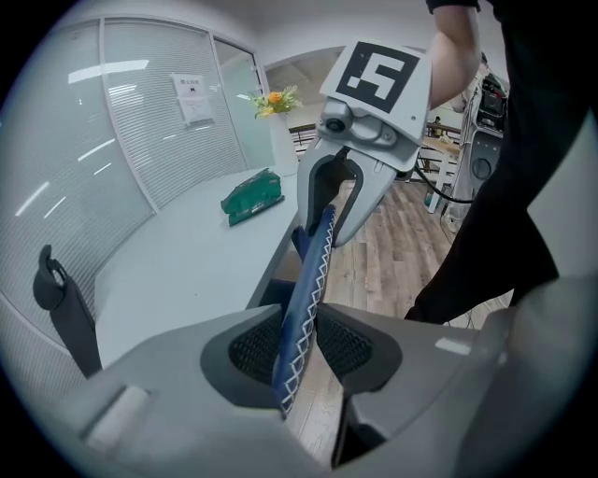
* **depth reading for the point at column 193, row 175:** 0.96m.
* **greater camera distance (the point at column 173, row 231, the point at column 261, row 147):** The point at column 261, row 147.
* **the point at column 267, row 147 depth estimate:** 2.04m.
